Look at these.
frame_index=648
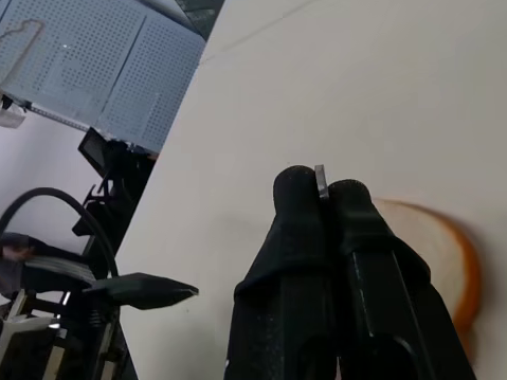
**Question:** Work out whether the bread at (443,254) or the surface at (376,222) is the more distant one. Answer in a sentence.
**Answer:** That would be the bread at (443,254).

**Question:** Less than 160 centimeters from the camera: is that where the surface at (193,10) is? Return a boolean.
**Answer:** True

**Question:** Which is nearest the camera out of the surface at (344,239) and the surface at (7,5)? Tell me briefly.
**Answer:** Closer: the surface at (344,239)

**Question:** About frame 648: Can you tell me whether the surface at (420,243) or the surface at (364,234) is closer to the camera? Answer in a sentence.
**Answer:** It's the surface at (364,234).

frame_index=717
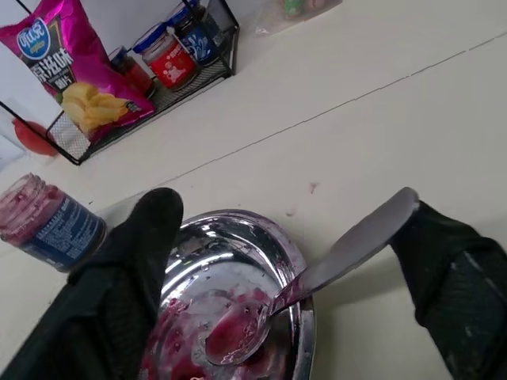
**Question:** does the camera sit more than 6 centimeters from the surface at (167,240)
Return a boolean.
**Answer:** True

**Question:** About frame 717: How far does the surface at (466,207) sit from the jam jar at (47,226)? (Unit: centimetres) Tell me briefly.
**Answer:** Roughly 27.7 centimeters in a straight line.

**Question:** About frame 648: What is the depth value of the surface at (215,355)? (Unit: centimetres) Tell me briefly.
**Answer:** About 28.8 centimeters.

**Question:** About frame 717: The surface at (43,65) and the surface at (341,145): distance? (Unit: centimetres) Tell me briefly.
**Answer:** Close to 41.0 centimeters.

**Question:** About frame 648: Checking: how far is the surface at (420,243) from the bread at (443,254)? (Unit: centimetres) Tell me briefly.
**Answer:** 1.3 centimeters

